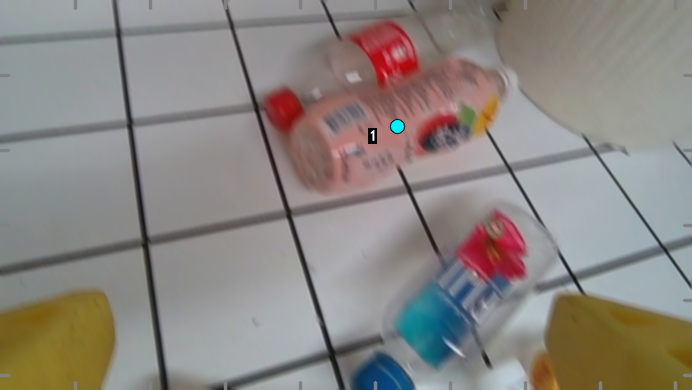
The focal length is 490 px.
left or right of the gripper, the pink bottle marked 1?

Right

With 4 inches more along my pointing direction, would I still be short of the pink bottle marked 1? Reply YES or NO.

YES

